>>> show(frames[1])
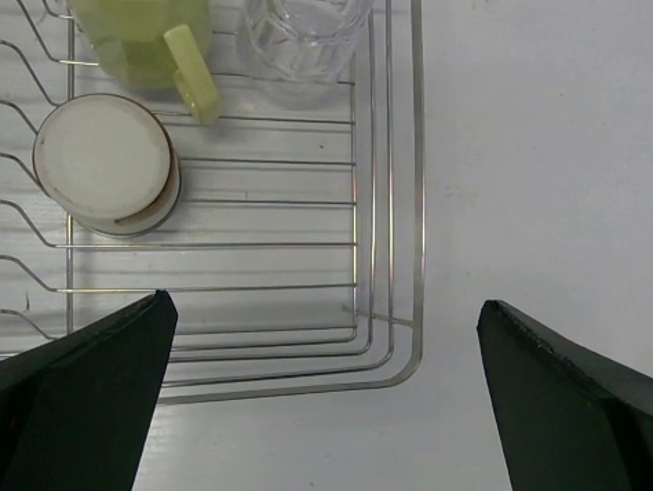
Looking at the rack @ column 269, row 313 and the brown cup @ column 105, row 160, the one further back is the rack.
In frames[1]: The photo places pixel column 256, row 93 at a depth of 40.7 centimetres.
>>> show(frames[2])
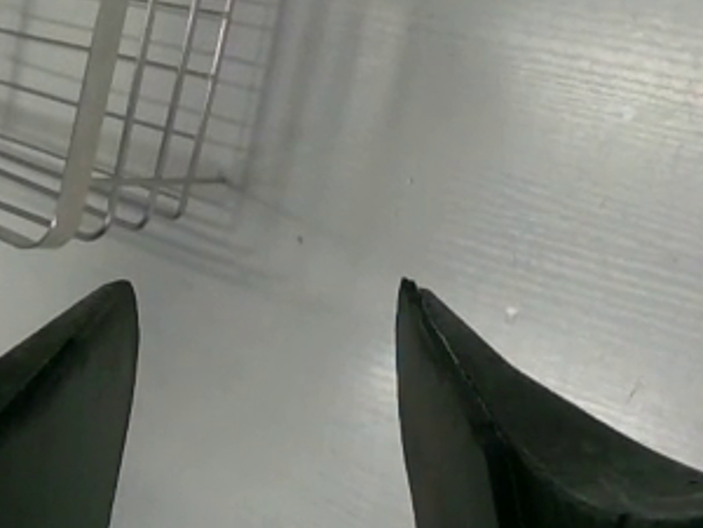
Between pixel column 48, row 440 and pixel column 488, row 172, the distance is 29.8 centimetres.
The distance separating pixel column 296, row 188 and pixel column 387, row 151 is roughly 5.2 centimetres.
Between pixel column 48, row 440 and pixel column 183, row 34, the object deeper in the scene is pixel column 183, row 34.
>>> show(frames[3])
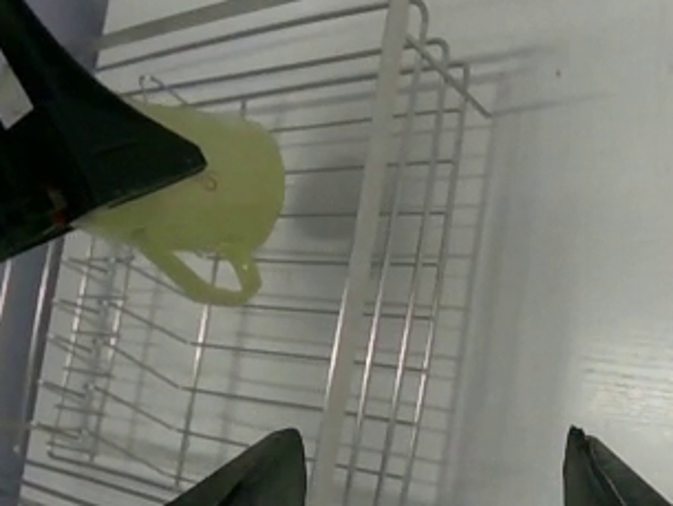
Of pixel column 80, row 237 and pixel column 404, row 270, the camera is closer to pixel column 404, row 270.
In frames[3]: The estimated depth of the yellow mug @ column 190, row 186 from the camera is 49.0 centimetres.
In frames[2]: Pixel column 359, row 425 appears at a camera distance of 41.7 centimetres.
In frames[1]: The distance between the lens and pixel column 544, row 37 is 45.9 centimetres.
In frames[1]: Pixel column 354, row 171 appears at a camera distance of 42.2 centimetres.
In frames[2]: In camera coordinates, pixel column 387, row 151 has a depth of 40.4 centimetres.
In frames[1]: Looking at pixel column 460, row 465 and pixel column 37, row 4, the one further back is pixel column 460, row 465.
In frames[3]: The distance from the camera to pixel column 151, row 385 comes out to 67.9 centimetres.
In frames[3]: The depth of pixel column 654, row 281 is 41.5 centimetres.
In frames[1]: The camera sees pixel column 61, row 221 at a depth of 37.8 centimetres.
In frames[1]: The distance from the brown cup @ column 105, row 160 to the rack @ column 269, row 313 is 17.5 centimetres.
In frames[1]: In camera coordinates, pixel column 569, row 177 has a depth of 46.2 centimetres.
